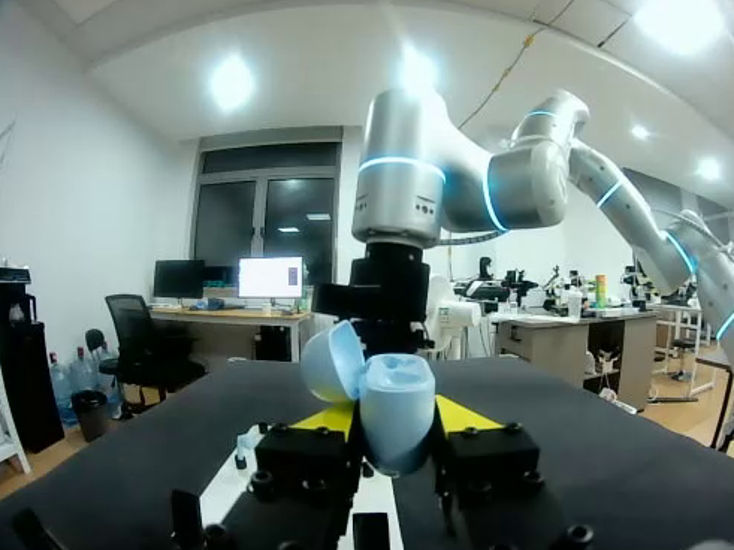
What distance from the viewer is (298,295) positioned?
238.0cm

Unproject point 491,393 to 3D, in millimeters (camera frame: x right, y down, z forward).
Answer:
(196, 192, 452)

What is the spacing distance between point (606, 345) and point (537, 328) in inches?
24.51

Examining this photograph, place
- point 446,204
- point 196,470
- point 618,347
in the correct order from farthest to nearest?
point 618,347, point 446,204, point 196,470

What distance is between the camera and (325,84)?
2.084 metres

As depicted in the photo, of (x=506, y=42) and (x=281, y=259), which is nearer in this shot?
(x=506, y=42)

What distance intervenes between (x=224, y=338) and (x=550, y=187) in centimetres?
253.1

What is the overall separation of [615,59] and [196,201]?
3904 mm

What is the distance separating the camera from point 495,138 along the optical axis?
2.588 m

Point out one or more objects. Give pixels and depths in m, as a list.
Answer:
- earbud case (396, 416): 0.092 m

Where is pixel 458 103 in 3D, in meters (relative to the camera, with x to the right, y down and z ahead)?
(0.722, -1.421, 2.244)

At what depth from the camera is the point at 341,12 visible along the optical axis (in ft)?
4.325

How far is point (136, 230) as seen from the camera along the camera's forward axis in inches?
89.95

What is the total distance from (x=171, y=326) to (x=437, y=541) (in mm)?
2451

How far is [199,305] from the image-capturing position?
2141mm

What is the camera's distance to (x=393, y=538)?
0.505ft

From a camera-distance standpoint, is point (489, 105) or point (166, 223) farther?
point (166, 223)

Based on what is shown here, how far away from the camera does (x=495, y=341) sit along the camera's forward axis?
5.940 feet
